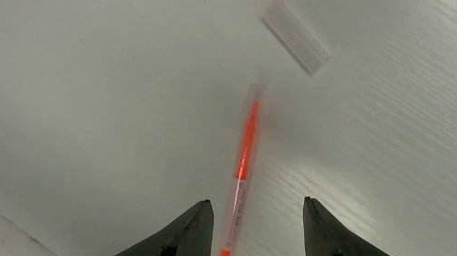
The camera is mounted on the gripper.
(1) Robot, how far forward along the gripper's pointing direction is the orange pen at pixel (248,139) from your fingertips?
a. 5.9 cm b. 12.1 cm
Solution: a
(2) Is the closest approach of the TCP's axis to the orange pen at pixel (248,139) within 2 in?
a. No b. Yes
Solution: b
